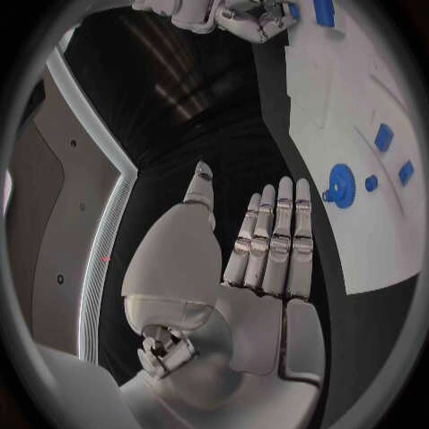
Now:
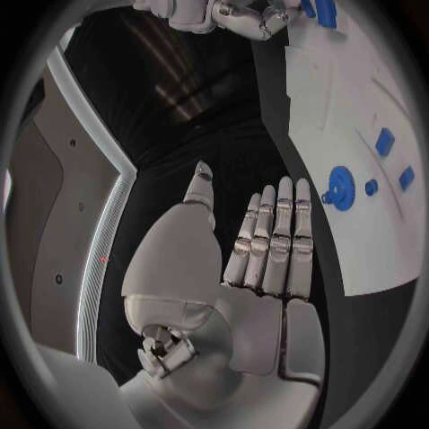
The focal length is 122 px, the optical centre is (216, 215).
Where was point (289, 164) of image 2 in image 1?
[289, 163]
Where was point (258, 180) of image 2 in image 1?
[257, 180]
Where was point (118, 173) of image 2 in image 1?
[119, 173]
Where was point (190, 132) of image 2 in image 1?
[191, 131]
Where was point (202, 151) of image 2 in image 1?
[202, 150]
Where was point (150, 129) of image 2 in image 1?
[150, 129]
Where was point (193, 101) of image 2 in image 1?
[193, 100]
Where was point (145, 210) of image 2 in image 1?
[146, 210]
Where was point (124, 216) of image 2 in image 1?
[124, 216]
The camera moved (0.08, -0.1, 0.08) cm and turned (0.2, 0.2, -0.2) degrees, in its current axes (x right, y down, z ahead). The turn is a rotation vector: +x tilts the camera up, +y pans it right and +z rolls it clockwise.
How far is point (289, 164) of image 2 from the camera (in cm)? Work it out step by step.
Match in image 1: (289, 163)
Lens distortion: too large to triangulate
Depth by eye ≈ 34.3 cm
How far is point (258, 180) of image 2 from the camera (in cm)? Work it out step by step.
Match in image 1: (257, 180)
Lens distortion: too large to triangulate
Depth by eye ≈ 80.5 cm
